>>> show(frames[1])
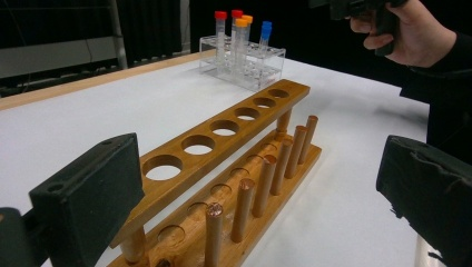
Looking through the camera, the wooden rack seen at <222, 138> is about 6.7 in away.
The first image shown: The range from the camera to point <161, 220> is 7.5 in.
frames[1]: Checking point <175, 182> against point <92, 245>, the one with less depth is point <92, 245>.
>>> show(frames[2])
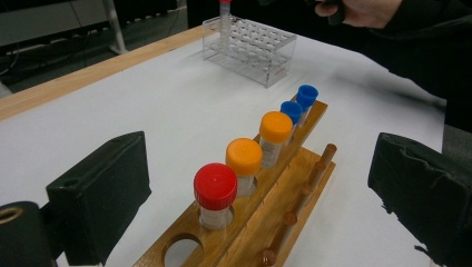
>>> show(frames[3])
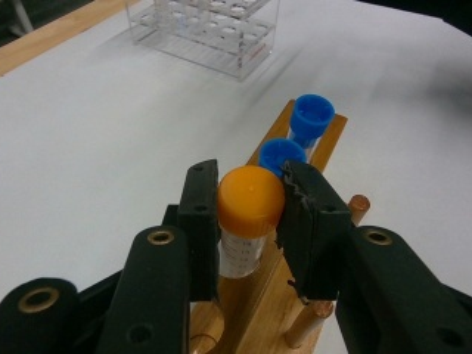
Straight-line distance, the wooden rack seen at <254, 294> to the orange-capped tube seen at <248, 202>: 1.7 in.
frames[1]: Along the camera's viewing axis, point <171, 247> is 6.7 in out.
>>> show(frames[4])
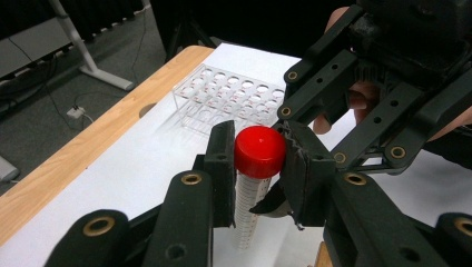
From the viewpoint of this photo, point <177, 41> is 58.9 in away.
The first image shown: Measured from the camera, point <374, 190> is 10.2 in away.
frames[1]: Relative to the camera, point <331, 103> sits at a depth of 17.5 in.
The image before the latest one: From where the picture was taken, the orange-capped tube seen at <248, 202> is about 3.2 in away.
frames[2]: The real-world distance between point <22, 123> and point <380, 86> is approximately 22.9 in.
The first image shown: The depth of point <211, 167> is 6.0 in.
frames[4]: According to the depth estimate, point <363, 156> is 4.3 in from the camera.
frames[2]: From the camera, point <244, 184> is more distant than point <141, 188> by 2.6 in.
